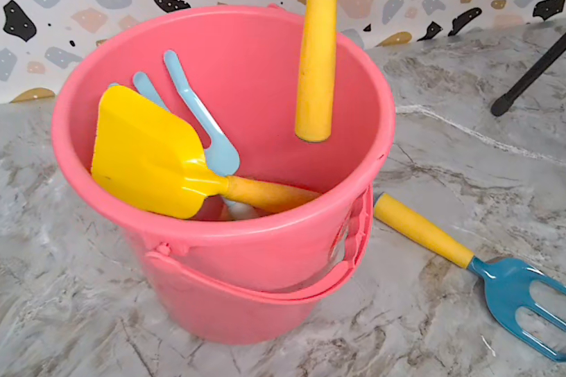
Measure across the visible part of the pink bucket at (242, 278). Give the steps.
True span ~ 22.4 cm
Opposite edges: (145, 23), (344, 284)
Span in pixels = sqrt((344 - 145)**2 + (284 - 23)**2) = 328 px
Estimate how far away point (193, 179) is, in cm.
33.1
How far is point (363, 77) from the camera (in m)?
0.322
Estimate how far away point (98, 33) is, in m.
0.547
